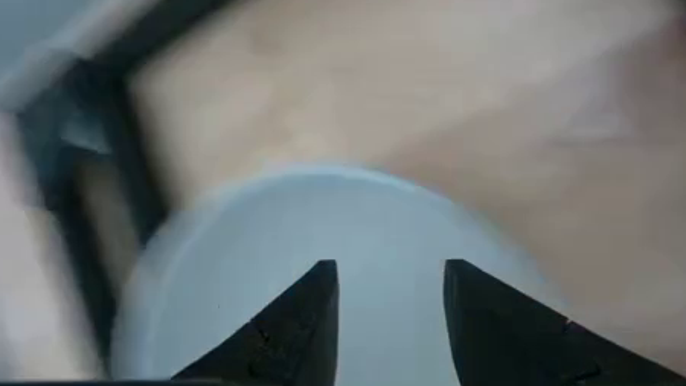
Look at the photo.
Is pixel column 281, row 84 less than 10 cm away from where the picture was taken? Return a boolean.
False
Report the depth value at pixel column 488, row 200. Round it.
About 19 cm
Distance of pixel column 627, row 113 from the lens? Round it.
About 17 cm
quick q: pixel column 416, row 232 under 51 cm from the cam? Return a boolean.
True
